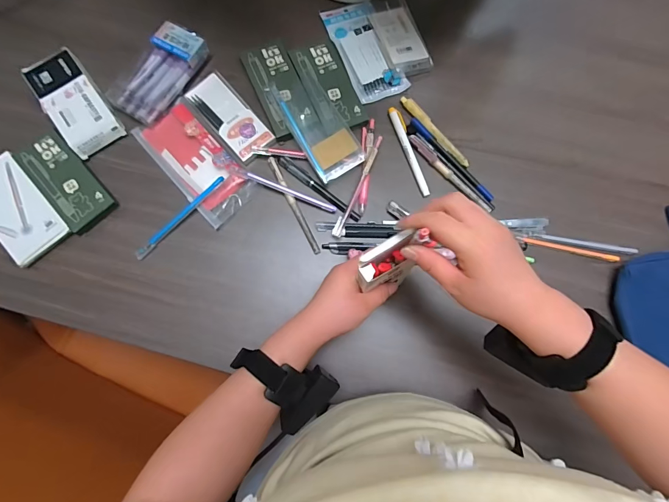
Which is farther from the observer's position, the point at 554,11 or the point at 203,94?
the point at 554,11

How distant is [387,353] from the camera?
18.74 inches

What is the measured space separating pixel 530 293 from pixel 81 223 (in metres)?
0.534

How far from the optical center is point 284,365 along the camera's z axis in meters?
0.347

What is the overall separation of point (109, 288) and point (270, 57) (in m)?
0.393

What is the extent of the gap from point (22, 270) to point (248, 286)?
298mm

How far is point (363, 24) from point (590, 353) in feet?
1.745

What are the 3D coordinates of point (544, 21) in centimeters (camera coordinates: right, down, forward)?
(41.6, -45.4, 72.5)

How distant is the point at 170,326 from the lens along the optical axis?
0.473 m

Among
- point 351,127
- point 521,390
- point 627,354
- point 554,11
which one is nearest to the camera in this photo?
point 627,354

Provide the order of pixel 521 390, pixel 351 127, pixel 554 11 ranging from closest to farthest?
pixel 521 390
pixel 351 127
pixel 554 11

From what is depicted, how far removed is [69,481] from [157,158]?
484 millimetres

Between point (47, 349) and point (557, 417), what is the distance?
2.939 ft

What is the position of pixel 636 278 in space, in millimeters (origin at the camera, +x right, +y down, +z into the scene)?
(386, 35, 468)

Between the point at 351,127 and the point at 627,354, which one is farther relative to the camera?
the point at 351,127

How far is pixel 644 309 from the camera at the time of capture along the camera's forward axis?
0.470 metres

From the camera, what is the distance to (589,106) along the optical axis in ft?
1.790

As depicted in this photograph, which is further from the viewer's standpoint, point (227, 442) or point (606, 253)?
point (606, 253)

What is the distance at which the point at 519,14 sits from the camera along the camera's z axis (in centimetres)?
74.5

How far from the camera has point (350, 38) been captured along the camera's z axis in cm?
55.7

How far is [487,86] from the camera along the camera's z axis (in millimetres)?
563

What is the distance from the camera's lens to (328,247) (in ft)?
1.622

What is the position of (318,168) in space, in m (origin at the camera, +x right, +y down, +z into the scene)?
(-0.022, -0.113, 0.499)
